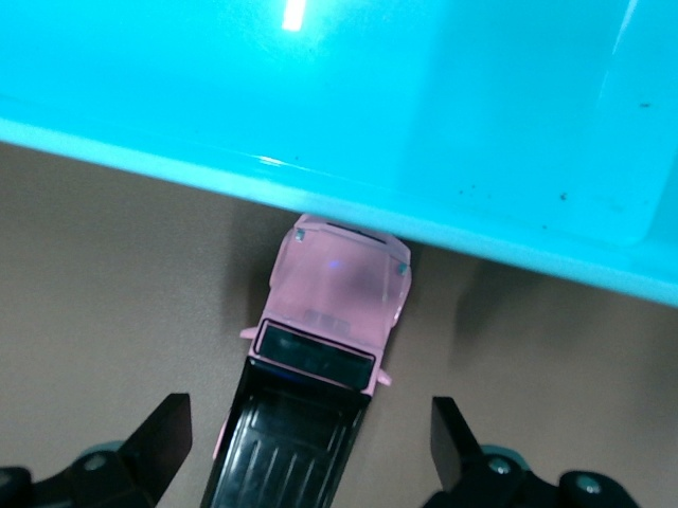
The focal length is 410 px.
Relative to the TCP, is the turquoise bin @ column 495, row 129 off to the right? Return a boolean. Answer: True
